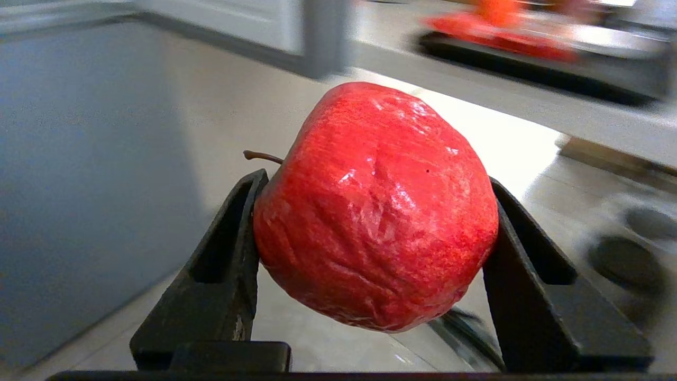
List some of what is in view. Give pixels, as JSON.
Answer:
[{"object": "counter tray", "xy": [529, 59]}, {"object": "red apple", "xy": [375, 206]}]

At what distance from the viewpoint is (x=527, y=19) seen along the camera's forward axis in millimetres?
505
